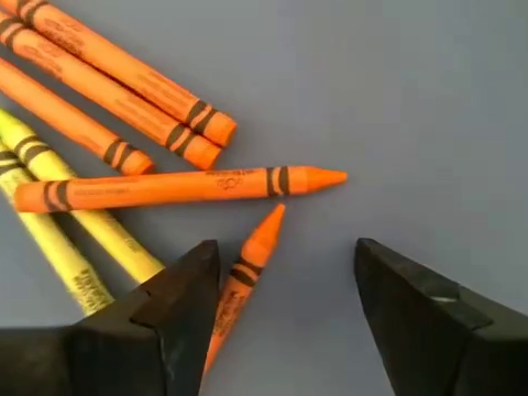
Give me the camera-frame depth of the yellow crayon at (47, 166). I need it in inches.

4.2

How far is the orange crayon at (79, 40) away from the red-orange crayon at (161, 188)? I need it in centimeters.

5.2

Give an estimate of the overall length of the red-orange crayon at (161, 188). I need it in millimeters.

94

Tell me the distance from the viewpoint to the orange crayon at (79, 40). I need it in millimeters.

106

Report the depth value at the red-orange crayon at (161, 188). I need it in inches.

4.0

